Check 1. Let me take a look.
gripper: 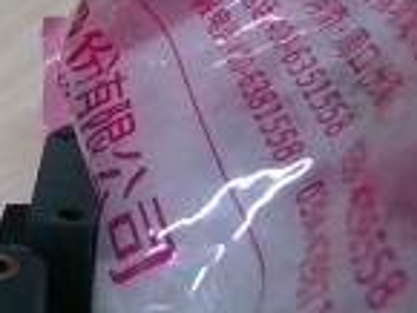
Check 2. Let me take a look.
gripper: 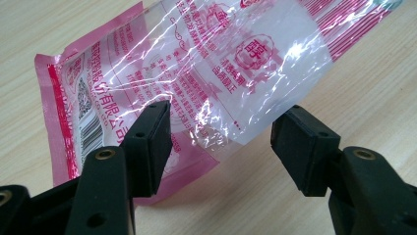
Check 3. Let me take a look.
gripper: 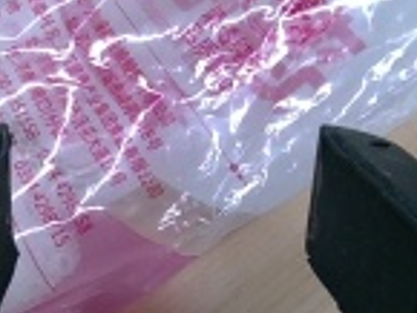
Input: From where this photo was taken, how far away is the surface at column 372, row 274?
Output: 0.084 m.
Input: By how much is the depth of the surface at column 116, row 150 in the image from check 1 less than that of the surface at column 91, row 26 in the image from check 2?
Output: 0.118 m.
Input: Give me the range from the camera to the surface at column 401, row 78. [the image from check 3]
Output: 0.132 m.
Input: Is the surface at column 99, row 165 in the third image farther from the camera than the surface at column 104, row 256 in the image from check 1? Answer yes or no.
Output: Yes.
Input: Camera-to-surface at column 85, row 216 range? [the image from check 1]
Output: 0.088 m.
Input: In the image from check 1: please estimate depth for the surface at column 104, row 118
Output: 0.113 m.
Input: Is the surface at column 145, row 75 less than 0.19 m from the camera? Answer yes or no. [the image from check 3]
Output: Yes.
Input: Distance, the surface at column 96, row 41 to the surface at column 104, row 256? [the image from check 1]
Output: 0.065 m.
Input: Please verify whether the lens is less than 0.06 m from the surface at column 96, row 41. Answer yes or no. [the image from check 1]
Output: No.
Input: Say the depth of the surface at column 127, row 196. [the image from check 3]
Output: 0.127 m.
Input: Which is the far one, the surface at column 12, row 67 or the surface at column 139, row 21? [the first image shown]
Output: The surface at column 12, row 67.
